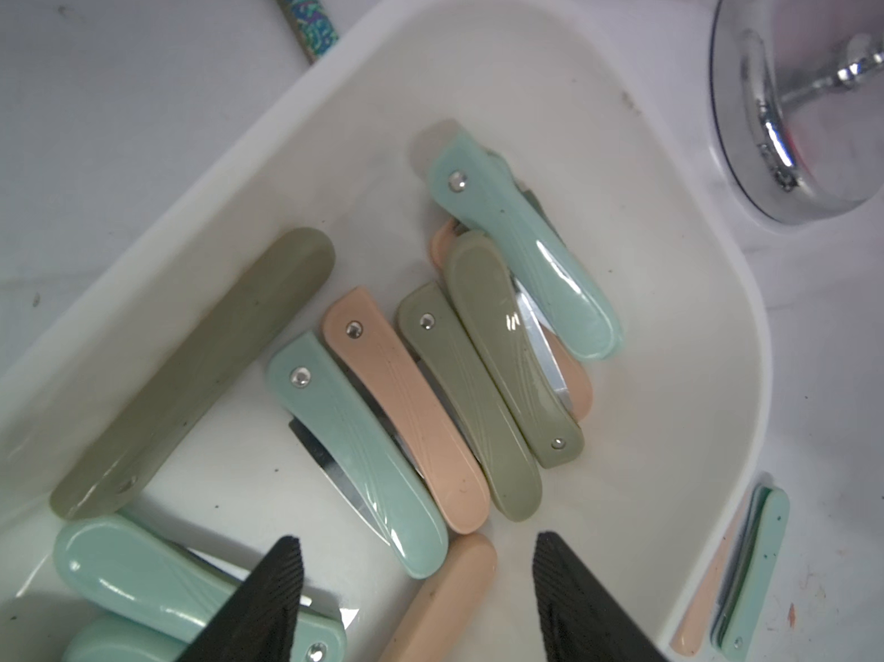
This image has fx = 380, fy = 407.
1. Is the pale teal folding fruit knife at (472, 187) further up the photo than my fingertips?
yes
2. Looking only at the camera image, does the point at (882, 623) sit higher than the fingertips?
no
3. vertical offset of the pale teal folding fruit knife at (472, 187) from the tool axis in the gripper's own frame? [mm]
up by 71 mm
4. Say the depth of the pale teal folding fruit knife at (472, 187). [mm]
roughly 131 mm
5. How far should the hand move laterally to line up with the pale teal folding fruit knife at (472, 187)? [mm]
right by 24 mm
